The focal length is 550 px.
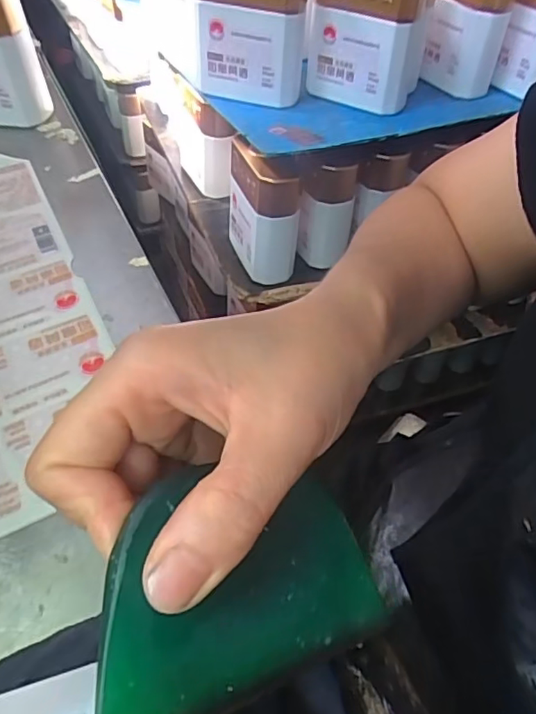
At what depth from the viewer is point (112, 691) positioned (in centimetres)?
13.1

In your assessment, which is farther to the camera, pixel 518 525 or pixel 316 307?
pixel 518 525

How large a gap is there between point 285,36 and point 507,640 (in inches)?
20.34

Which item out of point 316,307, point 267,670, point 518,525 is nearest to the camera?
point 267,670

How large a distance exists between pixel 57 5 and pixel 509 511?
161.2 centimetres

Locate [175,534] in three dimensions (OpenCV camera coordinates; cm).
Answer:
(-2.3, 4.4, 14.1)

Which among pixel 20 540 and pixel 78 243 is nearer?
pixel 20 540

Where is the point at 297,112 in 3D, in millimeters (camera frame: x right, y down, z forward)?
(31, -259, 564)

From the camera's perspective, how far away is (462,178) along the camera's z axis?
0.302 metres

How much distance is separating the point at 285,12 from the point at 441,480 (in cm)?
43.8

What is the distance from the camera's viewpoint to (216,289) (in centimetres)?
90.0

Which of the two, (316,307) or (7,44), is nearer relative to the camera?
(316,307)

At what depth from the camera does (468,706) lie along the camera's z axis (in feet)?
0.827

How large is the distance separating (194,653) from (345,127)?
51.2 centimetres

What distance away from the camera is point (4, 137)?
1.977 feet

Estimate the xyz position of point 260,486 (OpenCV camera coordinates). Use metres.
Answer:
(-0.002, 0.032, 0.143)

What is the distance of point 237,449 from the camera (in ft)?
0.489

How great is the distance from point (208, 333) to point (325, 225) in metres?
0.490

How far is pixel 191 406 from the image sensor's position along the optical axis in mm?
159

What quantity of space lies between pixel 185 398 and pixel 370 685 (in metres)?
0.117

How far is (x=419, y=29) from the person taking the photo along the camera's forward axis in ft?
1.701

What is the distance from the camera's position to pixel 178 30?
629mm

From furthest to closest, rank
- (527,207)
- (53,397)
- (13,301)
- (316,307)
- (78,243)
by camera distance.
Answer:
1. (78,243)
2. (13,301)
3. (53,397)
4. (527,207)
5. (316,307)
